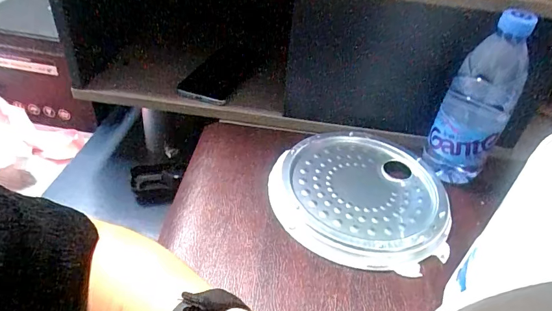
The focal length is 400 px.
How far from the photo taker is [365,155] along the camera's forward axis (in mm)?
507

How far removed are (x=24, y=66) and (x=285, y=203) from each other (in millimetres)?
506

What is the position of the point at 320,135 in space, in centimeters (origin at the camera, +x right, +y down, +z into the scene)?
(5.8, -2.7, 52.2)

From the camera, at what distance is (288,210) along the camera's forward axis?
1.384 feet

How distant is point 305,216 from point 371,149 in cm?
15.7

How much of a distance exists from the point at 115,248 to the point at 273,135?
287mm

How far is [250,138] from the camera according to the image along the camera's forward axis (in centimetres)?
54.1

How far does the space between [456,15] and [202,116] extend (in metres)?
0.359

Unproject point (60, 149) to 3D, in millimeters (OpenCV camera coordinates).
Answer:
(-351, -9, 653)

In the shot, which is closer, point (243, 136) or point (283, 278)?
point (283, 278)

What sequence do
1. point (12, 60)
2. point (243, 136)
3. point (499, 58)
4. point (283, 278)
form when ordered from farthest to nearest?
point (12, 60)
point (243, 136)
point (499, 58)
point (283, 278)

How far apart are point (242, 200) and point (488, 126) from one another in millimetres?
286

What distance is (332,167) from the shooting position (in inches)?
19.08

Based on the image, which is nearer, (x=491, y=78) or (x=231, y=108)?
(x=491, y=78)

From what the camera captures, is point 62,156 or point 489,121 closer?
point 489,121

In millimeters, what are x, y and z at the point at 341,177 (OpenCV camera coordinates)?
(77, 27, 475)

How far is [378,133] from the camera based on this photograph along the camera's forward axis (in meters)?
0.551

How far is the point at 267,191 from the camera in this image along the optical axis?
453mm

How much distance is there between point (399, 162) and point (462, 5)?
0.208 metres

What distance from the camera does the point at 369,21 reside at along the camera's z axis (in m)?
0.501

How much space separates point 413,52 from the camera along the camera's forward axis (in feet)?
1.855

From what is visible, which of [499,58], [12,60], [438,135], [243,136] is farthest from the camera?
[12,60]

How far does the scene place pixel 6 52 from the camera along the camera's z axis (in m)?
0.639
